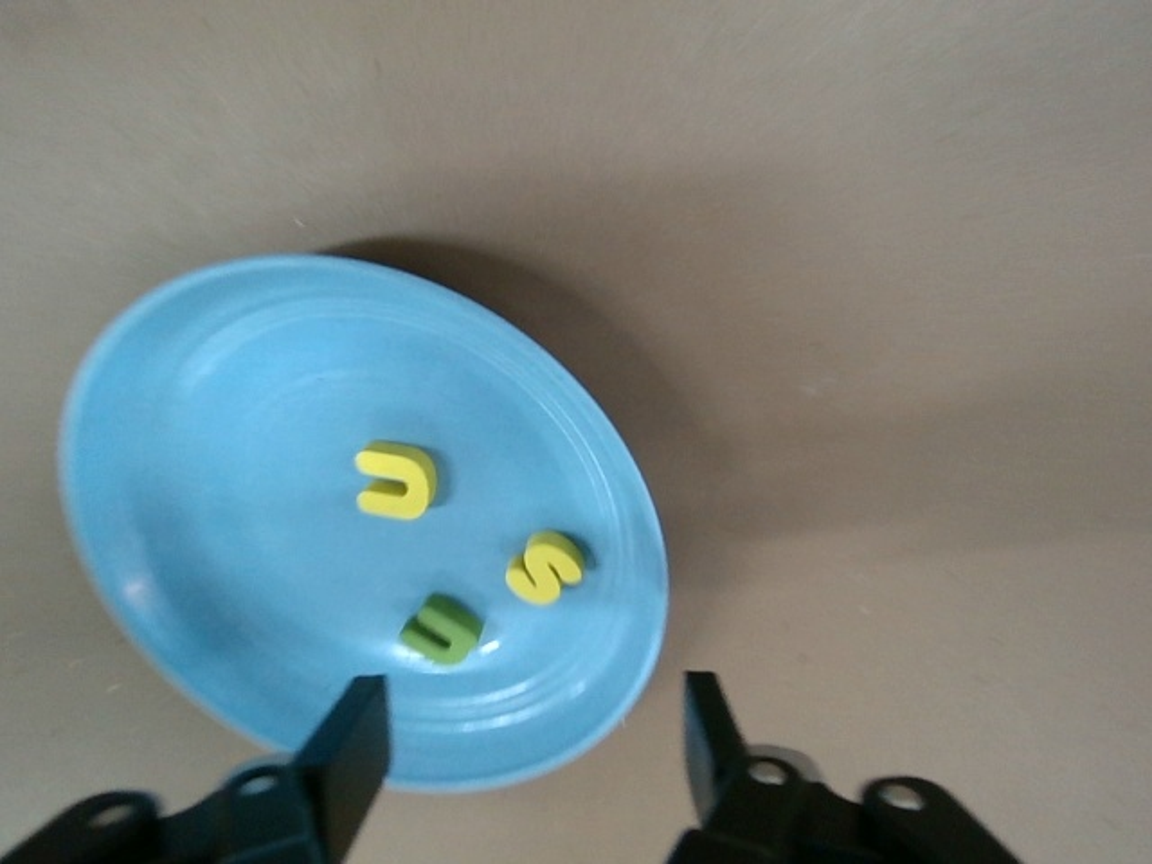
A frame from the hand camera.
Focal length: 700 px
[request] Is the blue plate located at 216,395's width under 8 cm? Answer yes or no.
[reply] No.
